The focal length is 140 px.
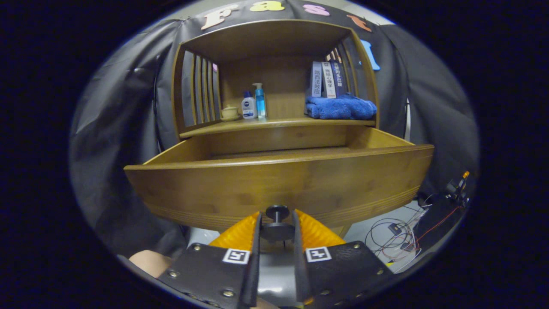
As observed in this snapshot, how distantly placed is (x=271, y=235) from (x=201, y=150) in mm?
406

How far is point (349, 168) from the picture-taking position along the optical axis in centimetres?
14.3

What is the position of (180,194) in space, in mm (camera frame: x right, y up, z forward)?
(-137, -55, 157)

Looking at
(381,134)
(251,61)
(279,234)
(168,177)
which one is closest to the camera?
(279,234)

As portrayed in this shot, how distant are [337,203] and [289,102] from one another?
58.7 centimetres

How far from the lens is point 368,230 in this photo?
1.472ft

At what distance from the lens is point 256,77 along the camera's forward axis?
0.561 meters

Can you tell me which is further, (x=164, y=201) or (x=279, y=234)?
(x=164, y=201)

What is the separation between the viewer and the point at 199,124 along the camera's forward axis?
43.0cm

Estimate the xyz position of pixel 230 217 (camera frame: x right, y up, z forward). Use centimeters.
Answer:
(-6.4, -9.0, 16.9)

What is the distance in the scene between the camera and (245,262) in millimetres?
53

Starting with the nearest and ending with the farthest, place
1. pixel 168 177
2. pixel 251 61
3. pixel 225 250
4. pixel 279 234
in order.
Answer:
pixel 225 250
pixel 279 234
pixel 168 177
pixel 251 61

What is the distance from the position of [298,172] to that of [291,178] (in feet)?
0.034

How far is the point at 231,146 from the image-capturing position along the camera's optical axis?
1.523 feet

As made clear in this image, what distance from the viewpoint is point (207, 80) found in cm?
43.7

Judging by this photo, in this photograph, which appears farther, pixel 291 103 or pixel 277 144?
pixel 291 103

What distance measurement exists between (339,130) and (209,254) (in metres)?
0.485

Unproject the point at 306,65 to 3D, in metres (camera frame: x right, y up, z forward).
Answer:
(0.140, 0.530, 0.527)

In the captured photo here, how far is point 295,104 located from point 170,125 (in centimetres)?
69.3

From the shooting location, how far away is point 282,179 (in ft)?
0.478

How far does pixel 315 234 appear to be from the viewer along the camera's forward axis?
0.303 ft

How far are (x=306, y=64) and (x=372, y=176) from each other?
67.5 cm

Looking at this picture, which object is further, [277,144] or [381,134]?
[277,144]
